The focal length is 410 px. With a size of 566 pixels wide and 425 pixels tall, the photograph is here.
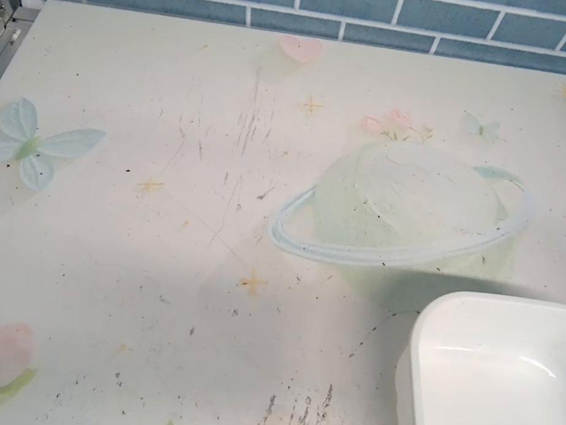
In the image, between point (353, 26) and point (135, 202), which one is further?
point (353, 26)

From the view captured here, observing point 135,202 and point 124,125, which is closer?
point 135,202

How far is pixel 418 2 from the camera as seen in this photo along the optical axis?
0.533 metres

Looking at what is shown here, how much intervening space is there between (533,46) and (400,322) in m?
0.426

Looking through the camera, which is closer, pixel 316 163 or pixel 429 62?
pixel 316 163

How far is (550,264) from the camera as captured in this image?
389 millimetres

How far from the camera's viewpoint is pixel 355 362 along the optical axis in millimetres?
320

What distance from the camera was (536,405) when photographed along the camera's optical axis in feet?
1.025

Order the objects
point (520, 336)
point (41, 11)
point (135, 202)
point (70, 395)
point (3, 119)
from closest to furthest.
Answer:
point (70, 395) → point (520, 336) → point (135, 202) → point (3, 119) → point (41, 11)

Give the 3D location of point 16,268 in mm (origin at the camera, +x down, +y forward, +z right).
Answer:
(45, 340, -222)

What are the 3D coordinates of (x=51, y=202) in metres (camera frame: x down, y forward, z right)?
(-0.007, 0.379, -0.212)

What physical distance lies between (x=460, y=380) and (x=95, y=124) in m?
0.412

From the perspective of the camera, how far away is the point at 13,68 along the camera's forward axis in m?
0.466

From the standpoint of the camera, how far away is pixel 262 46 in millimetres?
525

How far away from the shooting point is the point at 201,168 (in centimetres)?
41.5

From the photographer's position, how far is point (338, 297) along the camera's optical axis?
35.0cm

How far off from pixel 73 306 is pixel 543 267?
0.420 metres

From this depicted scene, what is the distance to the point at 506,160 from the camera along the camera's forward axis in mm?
460

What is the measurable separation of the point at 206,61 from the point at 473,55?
0.357m

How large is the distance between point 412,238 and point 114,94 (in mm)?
345

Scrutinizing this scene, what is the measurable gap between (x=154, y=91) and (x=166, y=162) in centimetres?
9.6

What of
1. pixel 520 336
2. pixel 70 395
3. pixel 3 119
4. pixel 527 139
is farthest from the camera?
pixel 527 139

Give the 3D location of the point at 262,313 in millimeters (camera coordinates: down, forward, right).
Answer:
(80, 337, -17)
